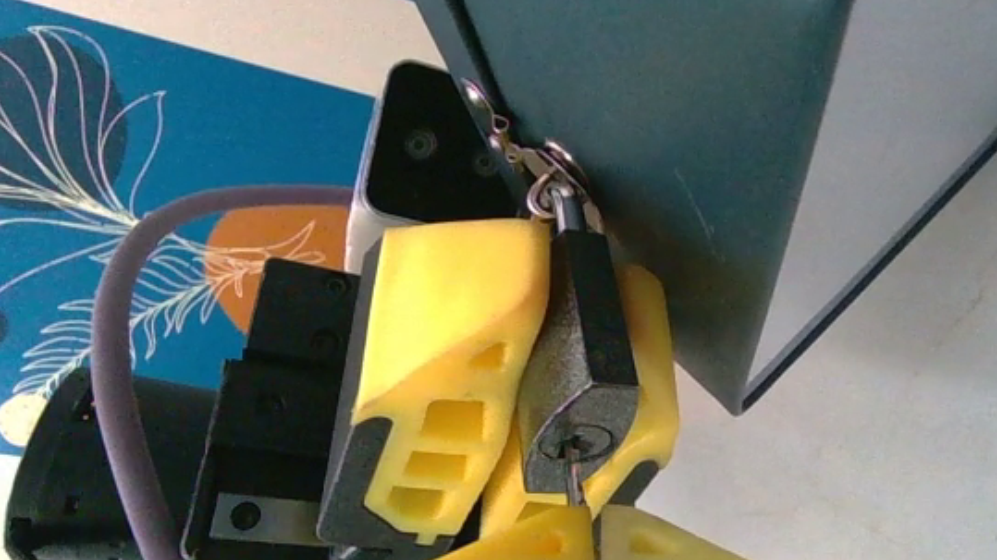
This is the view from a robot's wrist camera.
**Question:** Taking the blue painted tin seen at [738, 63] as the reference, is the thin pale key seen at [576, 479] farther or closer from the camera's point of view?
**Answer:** farther

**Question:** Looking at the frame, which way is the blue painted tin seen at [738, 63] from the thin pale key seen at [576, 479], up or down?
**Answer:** up

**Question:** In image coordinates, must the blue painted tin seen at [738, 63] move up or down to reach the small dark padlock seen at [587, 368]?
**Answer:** down

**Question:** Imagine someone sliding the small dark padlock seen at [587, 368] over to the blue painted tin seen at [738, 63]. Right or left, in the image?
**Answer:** right

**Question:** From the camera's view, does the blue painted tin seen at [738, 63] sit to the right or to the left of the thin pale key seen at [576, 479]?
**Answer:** right

